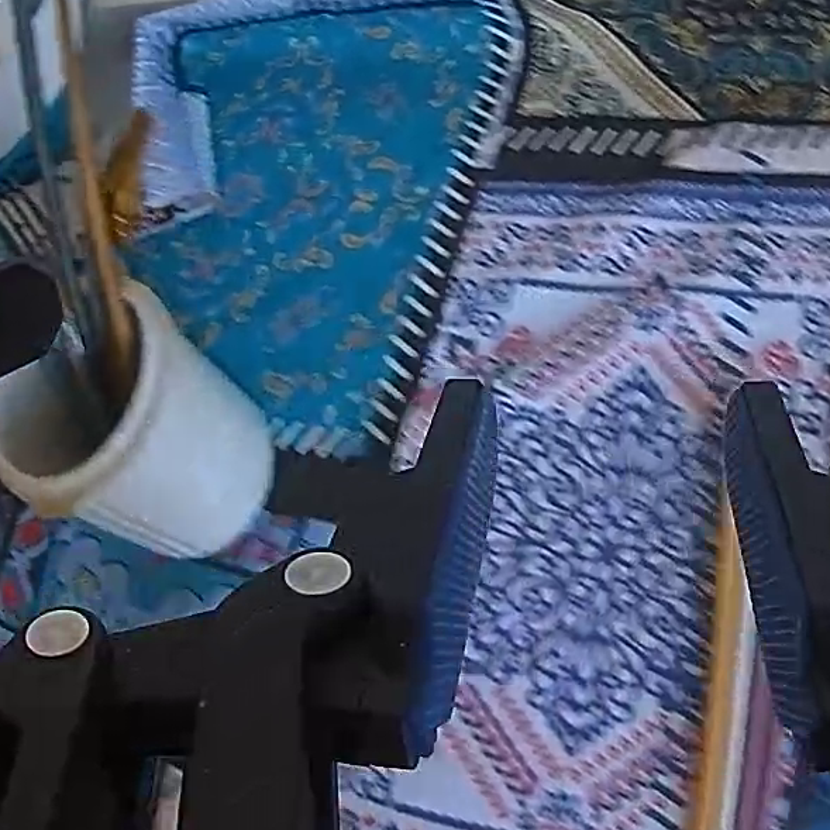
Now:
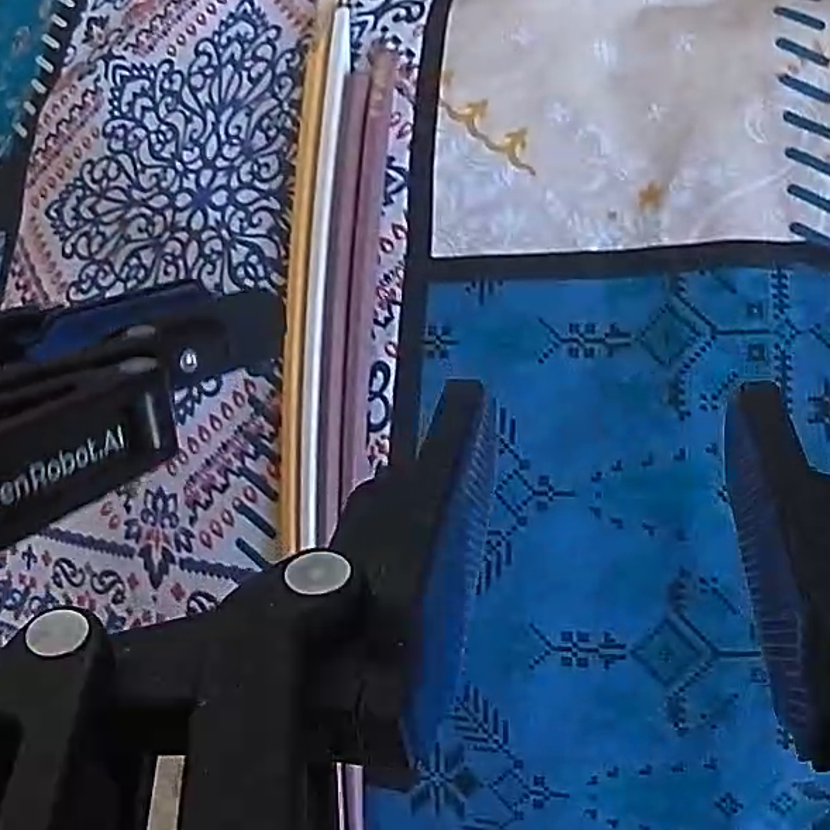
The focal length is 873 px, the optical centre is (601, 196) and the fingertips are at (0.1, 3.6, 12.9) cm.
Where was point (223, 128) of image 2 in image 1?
[628, 492]
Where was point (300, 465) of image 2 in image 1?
[719, 794]
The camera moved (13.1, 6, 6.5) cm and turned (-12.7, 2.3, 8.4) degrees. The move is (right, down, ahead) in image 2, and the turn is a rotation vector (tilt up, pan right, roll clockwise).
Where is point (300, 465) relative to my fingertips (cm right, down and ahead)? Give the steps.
Match in image 1: (719, 794)
Lens distortion: too large to triangulate
Estimated depth: about 21.0 cm
Right of the camera: about -7.8 cm
Down from the camera: about 7.0 cm
From the fingertips = (right, down, depth) - fingertips = (-7.8, 7.0, 21.0) - (0.1, 3.6, 12.9) = (-7.9, 3.4, 8.1) cm
If I closed now, would that point be between the fingertips? no
